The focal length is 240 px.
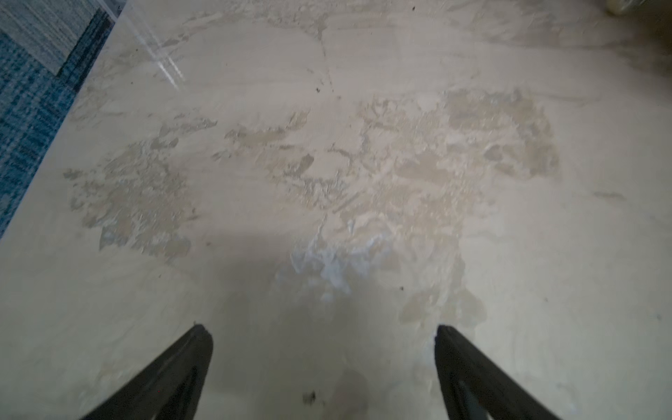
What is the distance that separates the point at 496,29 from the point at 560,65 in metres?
0.06

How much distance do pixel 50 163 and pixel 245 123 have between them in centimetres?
17.2

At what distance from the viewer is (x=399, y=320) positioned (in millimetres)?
132

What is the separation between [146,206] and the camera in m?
0.17

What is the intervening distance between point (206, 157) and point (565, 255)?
25.1 centimetres

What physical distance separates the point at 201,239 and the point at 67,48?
32.3 cm

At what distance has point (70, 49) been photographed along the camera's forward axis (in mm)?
283

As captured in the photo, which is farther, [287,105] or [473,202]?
[287,105]

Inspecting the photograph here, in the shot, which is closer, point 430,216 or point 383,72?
point 430,216

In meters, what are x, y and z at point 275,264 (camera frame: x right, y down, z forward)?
(-0.032, 0.036, 0.150)

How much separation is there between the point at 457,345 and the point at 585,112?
0.21 meters

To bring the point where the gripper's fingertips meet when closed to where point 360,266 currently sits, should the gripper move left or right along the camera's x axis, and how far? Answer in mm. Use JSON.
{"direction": "right", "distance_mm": 22}

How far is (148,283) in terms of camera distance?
15.2 cm

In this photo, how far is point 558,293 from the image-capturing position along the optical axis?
0.13 m

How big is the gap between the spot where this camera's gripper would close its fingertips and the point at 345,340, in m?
0.04

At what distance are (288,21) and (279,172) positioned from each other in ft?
0.59

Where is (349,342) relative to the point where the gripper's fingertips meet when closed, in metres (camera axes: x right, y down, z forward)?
(0.013, 0.021, 0.035)

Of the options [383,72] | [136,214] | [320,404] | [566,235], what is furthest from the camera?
[383,72]

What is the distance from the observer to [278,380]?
0.412 ft

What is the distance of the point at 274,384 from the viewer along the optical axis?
0.12 meters

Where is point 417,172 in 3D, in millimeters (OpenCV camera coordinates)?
(66, -21, 168)

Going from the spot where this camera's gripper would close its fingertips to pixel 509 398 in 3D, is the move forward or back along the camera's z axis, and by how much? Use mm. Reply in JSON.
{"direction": "back", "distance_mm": 35}

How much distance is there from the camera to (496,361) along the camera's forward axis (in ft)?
0.40

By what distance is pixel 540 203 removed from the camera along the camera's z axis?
0.15 m

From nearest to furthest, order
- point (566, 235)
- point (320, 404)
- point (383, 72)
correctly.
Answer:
point (320, 404) → point (566, 235) → point (383, 72)

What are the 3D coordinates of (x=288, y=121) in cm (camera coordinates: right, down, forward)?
(-3.0, -6.4, 19.6)

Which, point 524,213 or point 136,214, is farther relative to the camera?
point 136,214
